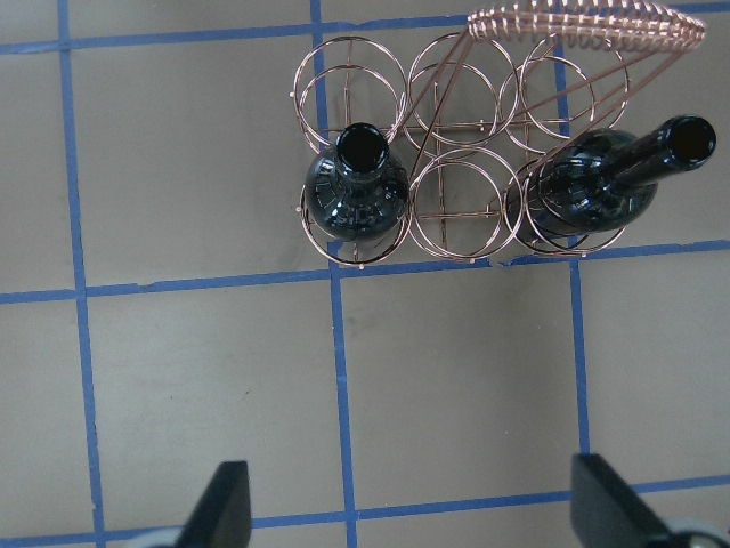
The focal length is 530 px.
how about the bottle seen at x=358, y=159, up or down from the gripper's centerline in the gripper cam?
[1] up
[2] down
1
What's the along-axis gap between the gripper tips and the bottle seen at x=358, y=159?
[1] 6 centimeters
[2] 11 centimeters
2
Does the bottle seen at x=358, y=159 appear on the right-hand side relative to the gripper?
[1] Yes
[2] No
2
